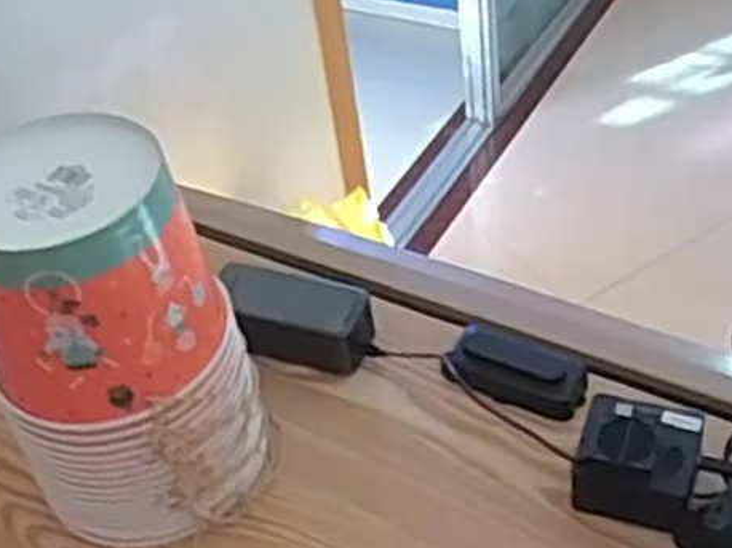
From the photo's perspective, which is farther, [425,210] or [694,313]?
[425,210]

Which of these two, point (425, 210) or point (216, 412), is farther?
point (425, 210)

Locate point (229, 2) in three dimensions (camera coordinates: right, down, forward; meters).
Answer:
(-0.202, -0.401, 1.610)

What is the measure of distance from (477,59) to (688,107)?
46.5 cm

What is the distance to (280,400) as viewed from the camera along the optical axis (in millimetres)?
849

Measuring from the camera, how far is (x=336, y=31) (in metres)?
1.712

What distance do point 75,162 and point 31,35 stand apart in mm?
1076

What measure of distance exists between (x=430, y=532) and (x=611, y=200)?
63.44 inches

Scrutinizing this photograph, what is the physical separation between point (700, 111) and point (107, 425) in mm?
1918

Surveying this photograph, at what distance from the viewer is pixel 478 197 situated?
226.1 cm

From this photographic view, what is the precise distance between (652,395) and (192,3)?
1037 millimetres

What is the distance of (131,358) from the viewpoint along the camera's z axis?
662mm

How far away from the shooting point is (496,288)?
0.917 m

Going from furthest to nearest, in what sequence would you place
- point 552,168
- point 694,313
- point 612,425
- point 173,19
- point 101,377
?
point 552,168 → point 694,313 → point 173,19 → point 612,425 → point 101,377

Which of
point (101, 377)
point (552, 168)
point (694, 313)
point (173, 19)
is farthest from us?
point (552, 168)

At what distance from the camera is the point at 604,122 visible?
230.6 cm

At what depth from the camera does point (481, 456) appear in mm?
792

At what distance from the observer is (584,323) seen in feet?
2.877

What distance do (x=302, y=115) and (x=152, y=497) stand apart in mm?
1103

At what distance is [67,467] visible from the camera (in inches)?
28.15

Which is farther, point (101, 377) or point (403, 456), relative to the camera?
point (403, 456)

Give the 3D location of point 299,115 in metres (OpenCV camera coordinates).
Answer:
(-0.107, -0.255, 1.757)

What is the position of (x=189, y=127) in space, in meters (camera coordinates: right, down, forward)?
(-0.284, -0.236, 1.758)
